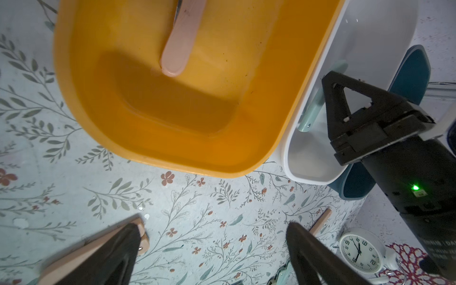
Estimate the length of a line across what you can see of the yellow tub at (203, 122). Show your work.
Physical span ≈ 16.6 cm
Opposite edges: (60, 88), (303, 88)
Apparent span = 303 - 60 = 243 px
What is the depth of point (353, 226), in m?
0.578
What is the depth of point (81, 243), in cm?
16.7
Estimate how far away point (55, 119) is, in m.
0.127
